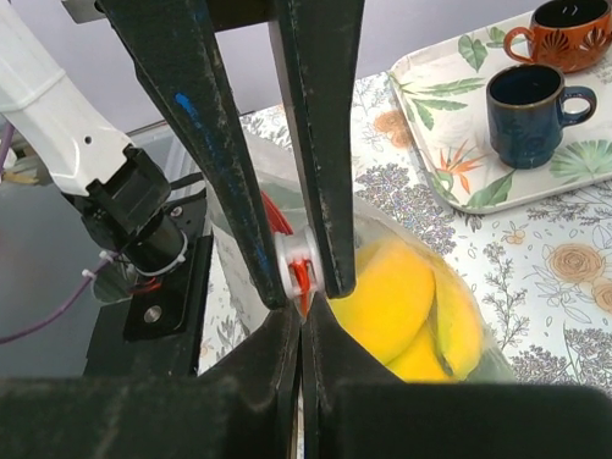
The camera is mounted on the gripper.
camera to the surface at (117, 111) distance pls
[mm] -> That's 768 millimetres.
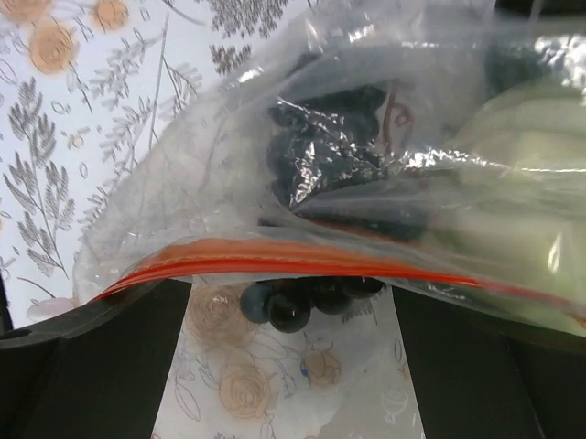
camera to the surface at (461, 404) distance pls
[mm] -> That's 87 millimetres.
